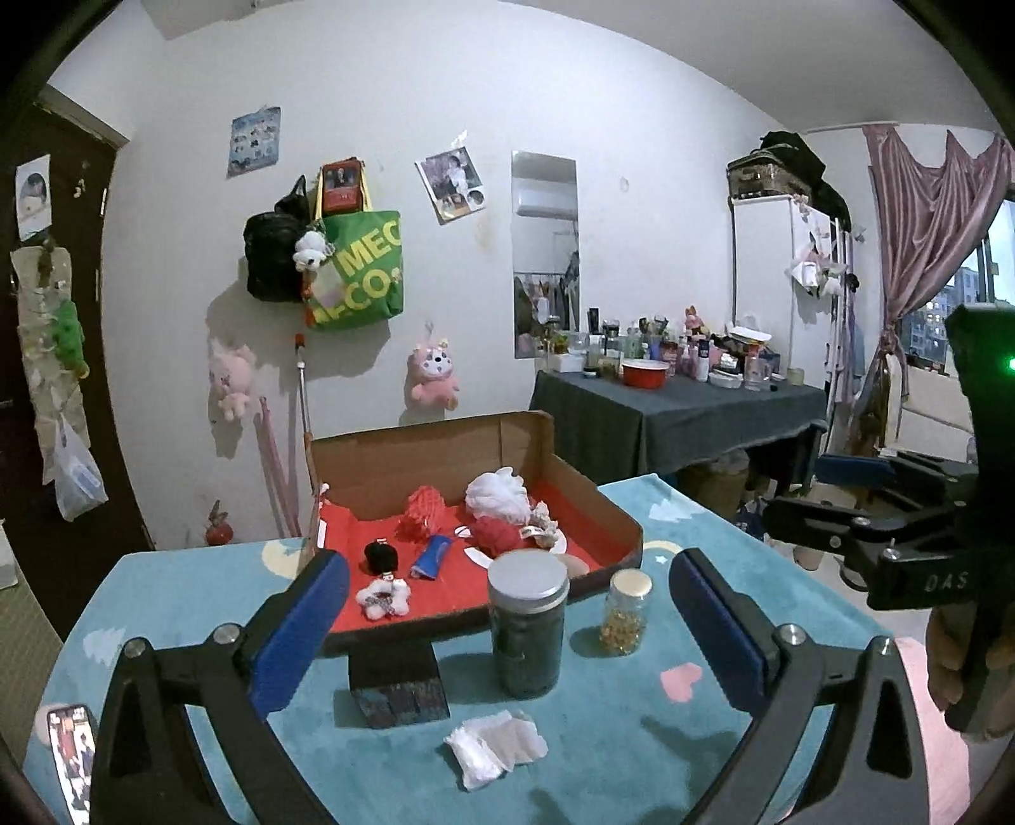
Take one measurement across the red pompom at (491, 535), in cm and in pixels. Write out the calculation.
Physical size ≈ 5.8 cm
Edge pixels: (474, 543), (516, 526)
Apparent size = sqrt((516 - 474)^2 + (543 - 526)^2) = 45 px
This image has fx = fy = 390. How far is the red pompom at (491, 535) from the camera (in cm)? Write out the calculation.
Distance = focal length * physical size / apparent size = 390 * 5.8 / 45 = 50.3 cm
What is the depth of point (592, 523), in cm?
49.0
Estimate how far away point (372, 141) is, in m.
1.04
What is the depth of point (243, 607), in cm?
35.0
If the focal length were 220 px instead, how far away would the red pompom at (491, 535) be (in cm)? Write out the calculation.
Distance = focal length * physical size / apparent size = 220 * 5.8 / 45 = 28.4 cm
